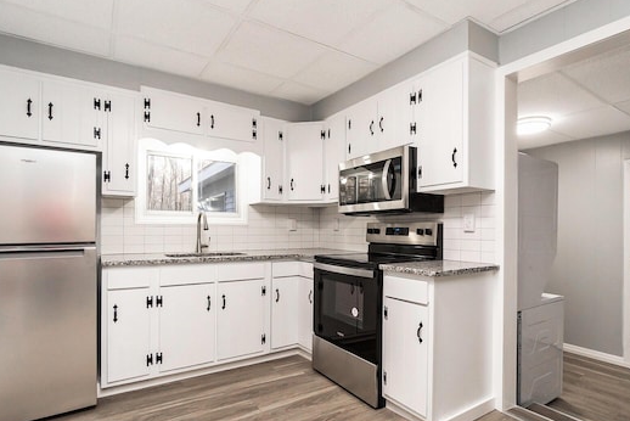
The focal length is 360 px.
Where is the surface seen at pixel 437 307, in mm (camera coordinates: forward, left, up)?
(2040, -705, -559)

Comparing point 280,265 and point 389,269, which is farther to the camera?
point 280,265

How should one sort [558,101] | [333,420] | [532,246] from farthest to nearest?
[558,101] → [532,246] → [333,420]

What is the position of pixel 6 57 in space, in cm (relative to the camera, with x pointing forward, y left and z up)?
(264, 214, 106)

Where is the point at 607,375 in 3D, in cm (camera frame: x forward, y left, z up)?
(326, -276, -156)

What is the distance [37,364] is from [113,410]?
541mm

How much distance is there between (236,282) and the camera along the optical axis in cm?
302

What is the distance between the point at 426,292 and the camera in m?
2.05

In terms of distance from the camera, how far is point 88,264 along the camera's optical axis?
2338 millimetres

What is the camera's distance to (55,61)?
9.12 feet

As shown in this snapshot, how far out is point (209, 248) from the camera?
3.51 m

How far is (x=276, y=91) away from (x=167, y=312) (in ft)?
7.40

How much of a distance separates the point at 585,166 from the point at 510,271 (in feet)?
8.75

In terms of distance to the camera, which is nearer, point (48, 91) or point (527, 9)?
point (527, 9)

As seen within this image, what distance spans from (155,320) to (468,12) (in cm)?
297

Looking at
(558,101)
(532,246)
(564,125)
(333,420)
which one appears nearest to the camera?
(333,420)

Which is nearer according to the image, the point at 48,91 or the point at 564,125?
the point at 48,91

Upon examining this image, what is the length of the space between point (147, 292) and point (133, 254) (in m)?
0.51

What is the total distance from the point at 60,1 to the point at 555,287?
5318 millimetres

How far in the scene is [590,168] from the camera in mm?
4033

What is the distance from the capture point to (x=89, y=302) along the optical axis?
2.33 metres

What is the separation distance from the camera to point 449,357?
6.89 feet

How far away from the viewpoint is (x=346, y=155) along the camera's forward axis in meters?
3.34
